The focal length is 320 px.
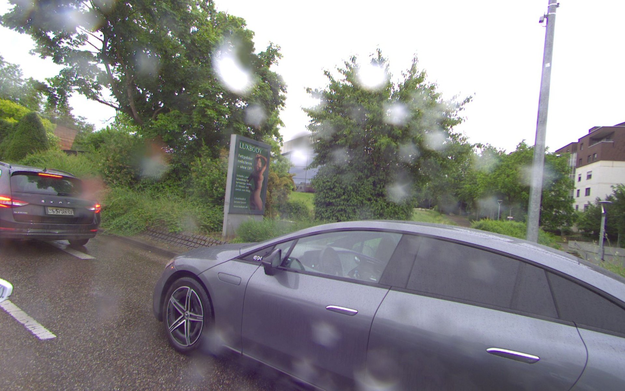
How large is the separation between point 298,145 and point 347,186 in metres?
54.0

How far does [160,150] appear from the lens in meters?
10.9

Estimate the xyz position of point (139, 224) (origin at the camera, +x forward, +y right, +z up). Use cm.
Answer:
(872, -474, -53)

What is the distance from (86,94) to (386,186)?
46.4ft

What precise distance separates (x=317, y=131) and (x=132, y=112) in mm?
7604

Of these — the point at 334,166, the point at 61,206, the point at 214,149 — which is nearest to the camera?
the point at 61,206

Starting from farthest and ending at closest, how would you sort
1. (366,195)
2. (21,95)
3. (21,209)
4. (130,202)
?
(21,95) → (130,202) → (366,195) → (21,209)

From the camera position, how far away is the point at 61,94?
1358 cm

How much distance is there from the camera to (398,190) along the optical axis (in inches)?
335

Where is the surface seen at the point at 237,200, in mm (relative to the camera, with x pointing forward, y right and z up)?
(8296, -1982, 102)

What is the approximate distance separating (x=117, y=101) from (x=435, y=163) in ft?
42.5

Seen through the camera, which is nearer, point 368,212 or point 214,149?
point 368,212

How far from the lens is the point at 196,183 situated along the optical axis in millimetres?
9947

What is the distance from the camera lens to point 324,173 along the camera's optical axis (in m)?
7.98

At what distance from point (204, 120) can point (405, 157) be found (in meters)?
6.24

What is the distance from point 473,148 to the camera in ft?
23.5

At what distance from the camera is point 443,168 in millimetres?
7813

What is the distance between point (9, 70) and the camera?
139 feet

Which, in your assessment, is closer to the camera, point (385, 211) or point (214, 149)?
point (385, 211)

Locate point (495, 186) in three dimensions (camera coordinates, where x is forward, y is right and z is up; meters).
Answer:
(39.83, 22.49, 2.13)

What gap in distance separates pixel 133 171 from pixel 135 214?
10.6 ft

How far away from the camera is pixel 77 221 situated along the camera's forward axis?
5.91m

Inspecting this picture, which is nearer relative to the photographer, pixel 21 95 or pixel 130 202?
pixel 130 202
